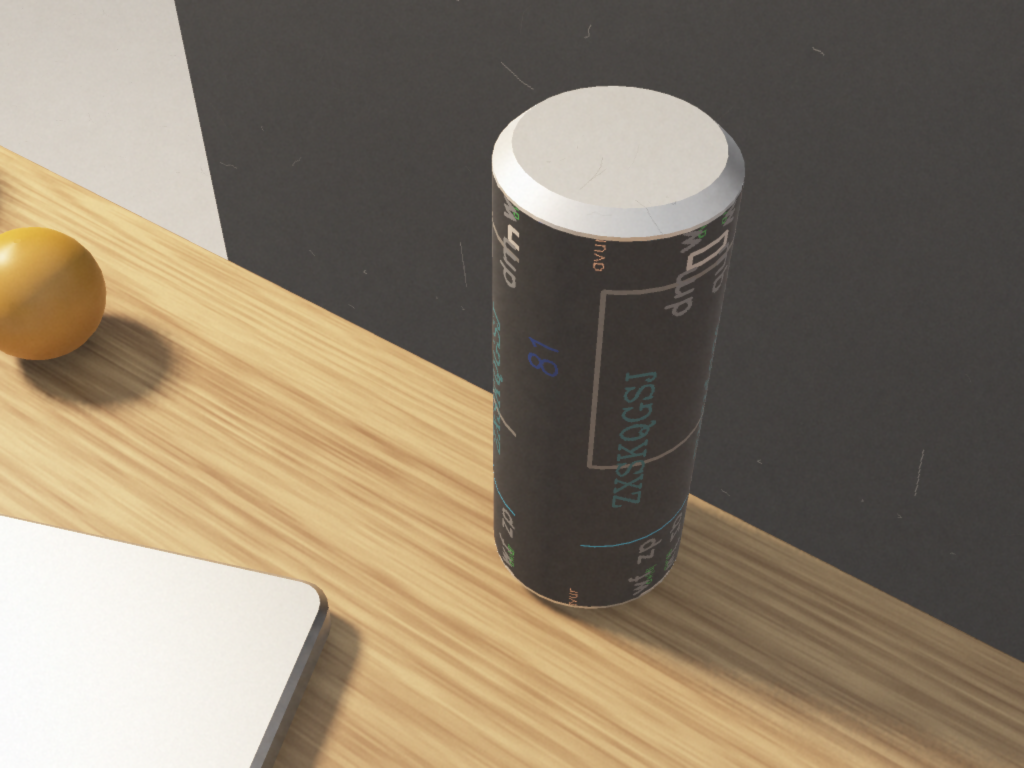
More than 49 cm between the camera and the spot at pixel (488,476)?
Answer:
No.
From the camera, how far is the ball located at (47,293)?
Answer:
Approximately 36.4 cm.
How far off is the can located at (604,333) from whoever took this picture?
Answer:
24.8 cm, roughly.
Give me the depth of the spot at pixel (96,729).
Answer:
I'd estimate 28.4 cm.
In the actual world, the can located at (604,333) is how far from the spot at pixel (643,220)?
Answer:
Approximately 2.8 cm.
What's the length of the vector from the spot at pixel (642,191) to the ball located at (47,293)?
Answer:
Roughly 21.3 cm.
